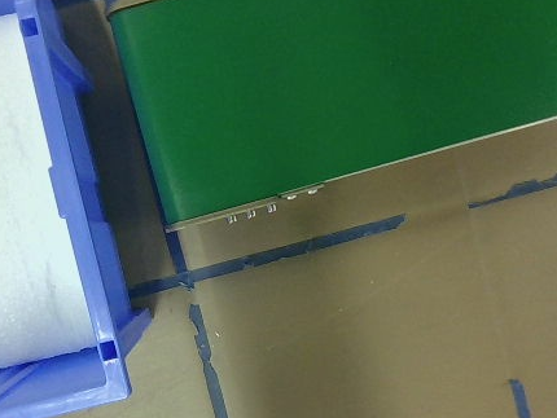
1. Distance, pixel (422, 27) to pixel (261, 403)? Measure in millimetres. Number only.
310
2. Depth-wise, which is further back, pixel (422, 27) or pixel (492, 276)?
pixel (492, 276)
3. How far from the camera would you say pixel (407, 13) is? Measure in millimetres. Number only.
431
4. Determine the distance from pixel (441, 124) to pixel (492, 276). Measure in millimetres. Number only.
148
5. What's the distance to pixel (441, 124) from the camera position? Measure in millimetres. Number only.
429
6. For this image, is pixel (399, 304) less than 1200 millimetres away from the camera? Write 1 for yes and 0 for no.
1
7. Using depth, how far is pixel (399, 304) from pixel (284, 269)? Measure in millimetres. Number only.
99
